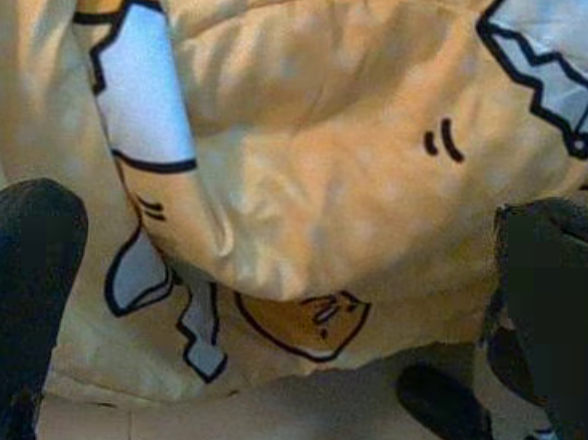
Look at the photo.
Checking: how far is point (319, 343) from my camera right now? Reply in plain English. Looking through the camera, point (319, 343) is about 58.6 centimetres away.
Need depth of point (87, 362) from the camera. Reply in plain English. In this image, the depth of point (87, 362) is roughly 36.6 centimetres.
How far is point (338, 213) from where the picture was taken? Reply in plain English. The distance from the camera to point (338, 213) is 38.2 centimetres.
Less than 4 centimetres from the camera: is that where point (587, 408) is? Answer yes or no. no
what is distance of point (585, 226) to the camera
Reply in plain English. Seen from the camera, point (585, 226) lies at a depth of 8.9 centimetres.
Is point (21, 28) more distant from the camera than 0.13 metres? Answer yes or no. yes
